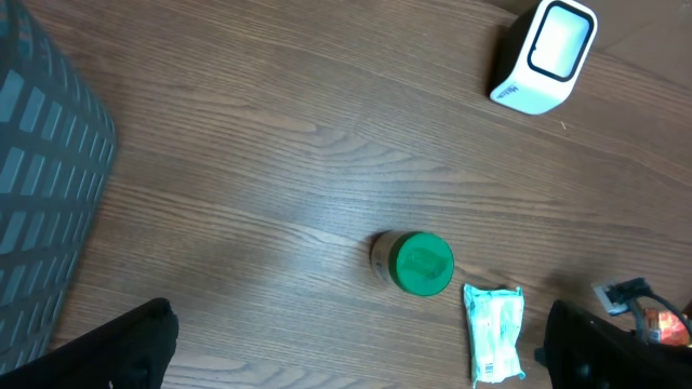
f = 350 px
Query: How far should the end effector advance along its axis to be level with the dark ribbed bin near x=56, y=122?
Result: 17 centimeters
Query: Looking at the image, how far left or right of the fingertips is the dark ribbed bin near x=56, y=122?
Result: left: 20 centimeters
